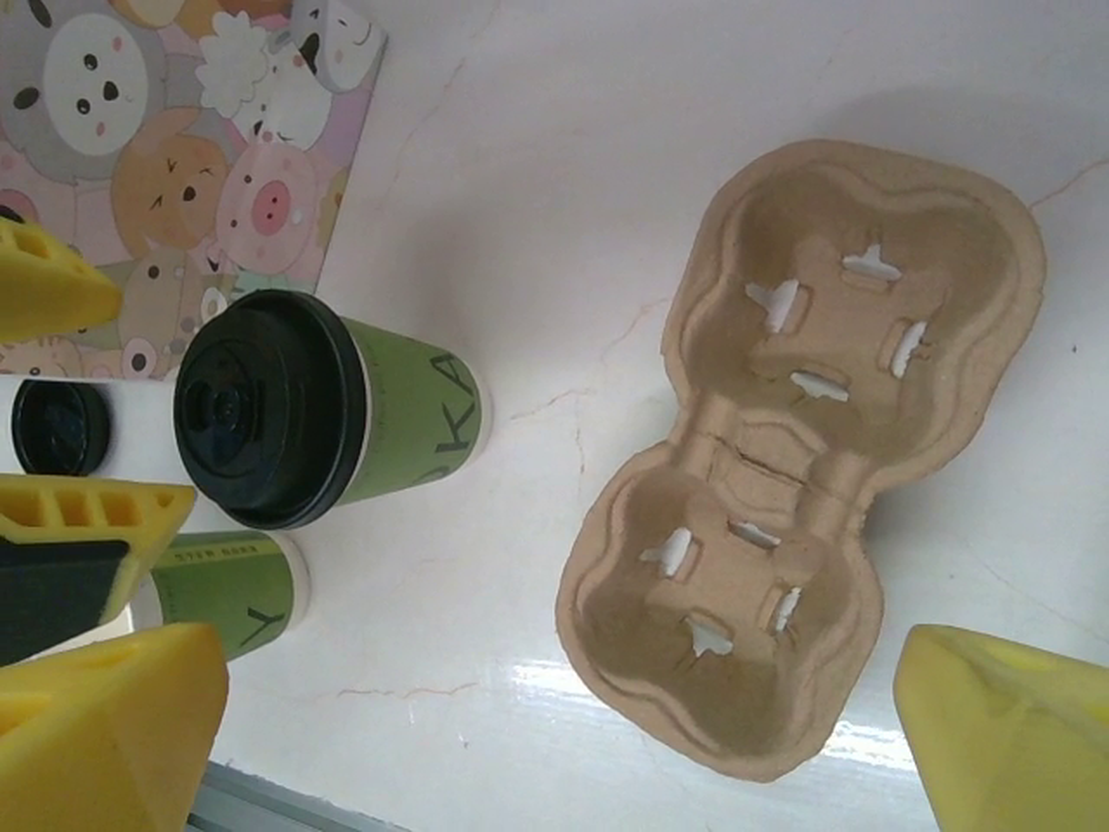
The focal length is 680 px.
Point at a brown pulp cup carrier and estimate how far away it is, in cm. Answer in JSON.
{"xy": [856, 304], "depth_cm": 25.2}
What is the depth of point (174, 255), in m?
0.318
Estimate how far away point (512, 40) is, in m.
0.330
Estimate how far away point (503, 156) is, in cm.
33.2
